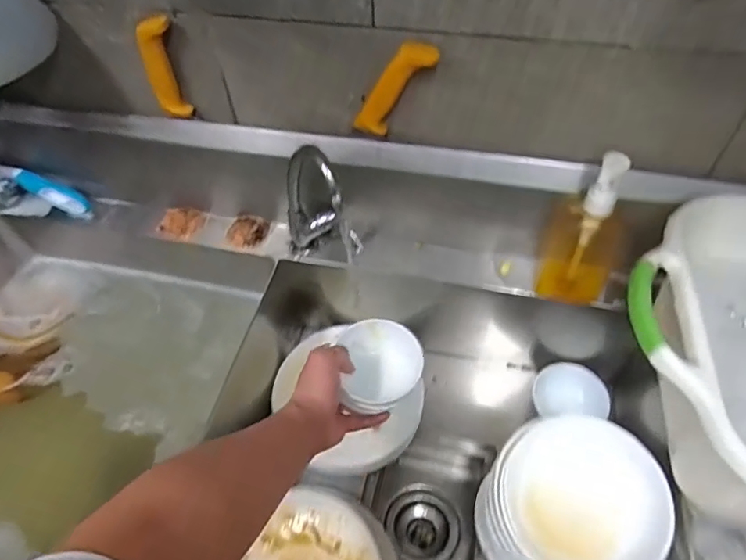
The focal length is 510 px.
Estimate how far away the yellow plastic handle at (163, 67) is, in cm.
65.7
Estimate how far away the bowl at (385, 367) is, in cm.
62.3
